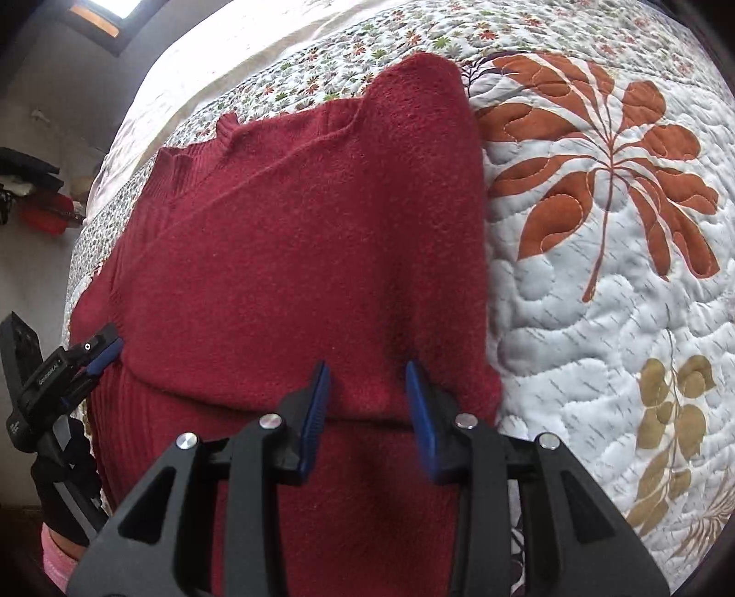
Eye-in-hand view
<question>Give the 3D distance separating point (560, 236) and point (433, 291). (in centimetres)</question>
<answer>5.6</answer>
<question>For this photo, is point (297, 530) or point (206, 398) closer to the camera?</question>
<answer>point (297, 530)</answer>
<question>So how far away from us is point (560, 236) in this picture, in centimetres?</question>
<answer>8.8</answer>
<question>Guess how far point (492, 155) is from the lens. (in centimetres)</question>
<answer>11.0</answer>
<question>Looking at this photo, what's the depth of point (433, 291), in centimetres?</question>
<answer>9.8</answer>
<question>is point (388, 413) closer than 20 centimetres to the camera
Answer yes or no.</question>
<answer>yes</answer>
